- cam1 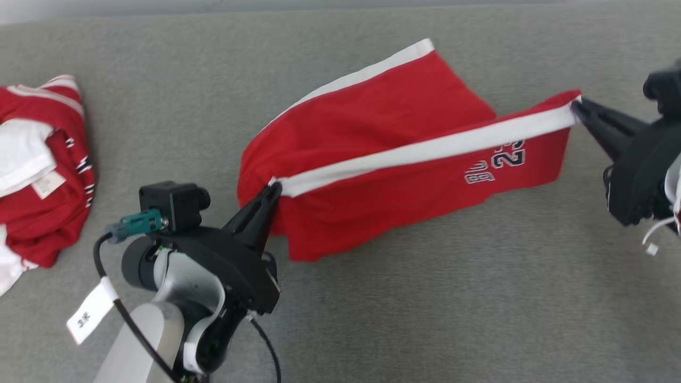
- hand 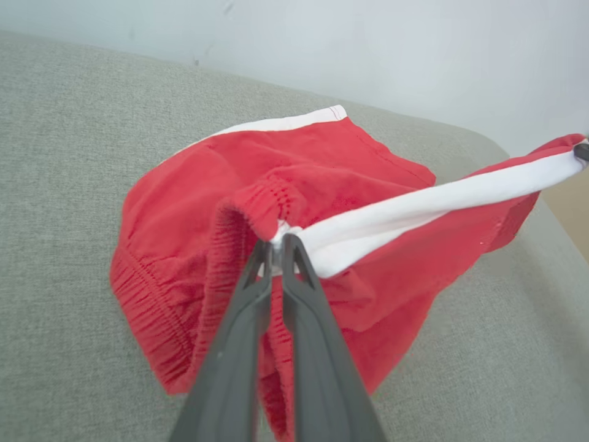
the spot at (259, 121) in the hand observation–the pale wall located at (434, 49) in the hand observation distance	448 millimeters
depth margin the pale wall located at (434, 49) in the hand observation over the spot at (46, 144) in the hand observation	371 millimeters
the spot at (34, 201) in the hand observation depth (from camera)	148 millimeters
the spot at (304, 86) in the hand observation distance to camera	530 millimeters
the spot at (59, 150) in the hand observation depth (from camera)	169 millimeters
